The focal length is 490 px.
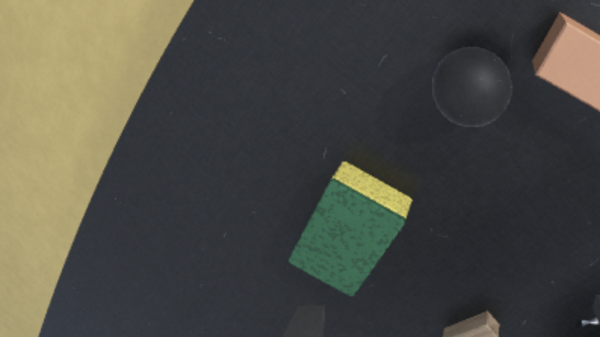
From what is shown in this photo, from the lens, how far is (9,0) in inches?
50.16

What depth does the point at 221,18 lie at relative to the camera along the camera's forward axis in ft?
1.18

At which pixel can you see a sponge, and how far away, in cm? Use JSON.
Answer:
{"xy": [349, 228], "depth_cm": 36.4}

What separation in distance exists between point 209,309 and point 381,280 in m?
0.21

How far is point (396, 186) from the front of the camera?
0.37 metres

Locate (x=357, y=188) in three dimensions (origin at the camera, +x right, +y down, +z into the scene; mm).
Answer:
(41, 14, 354)

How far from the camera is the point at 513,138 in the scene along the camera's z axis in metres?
0.32

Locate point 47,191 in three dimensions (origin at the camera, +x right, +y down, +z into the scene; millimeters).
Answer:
(-900, 88, 1607)

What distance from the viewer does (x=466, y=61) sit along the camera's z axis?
0.880ft

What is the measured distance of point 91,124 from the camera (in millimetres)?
1356

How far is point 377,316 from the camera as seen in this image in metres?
0.45

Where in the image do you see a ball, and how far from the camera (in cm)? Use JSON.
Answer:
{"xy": [472, 86], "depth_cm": 26.4}

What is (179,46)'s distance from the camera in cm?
38.4
